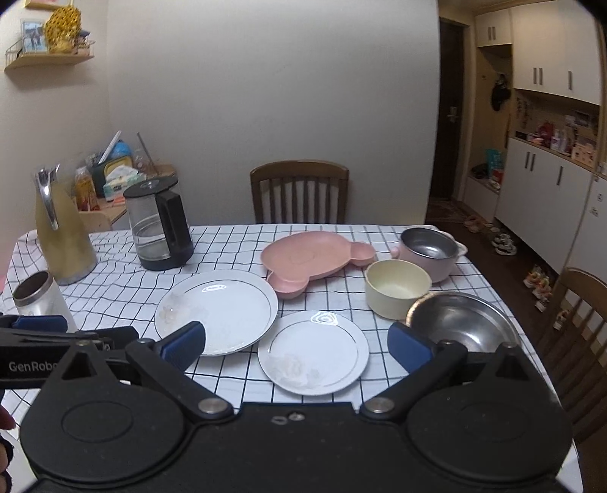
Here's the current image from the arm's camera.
How far is the spot at <218, 148> from where the picture was taken?
[A] 47 inches
[B] 94 inches
=> A
Estimate the extra distance from the camera to the spot at <267, 302> compared with the spot at <73, 373>.
[A] 10 inches
[B] 45 inches
[C] 16 inches
[D] 27 inches
=> C
Which is nearer to the camera, would you say: the spot at <258, 467> or the spot at <490, 247>?
[A] the spot at <490, 247>
[B] the spot at <258, 467>
=> B
Can you tell how far the spot at <272, 266> is from the camera?
[A] 40 inches
[B] 22 inches
=> B
What distance is there between the spot at <218, 148> and the spot at <148, 145>?
[A] 9 inches
[B] 15 inches
=> B
is the spot at <148, 145> further away than 59 inches from cam
[A] Yes
[B] No
=> B
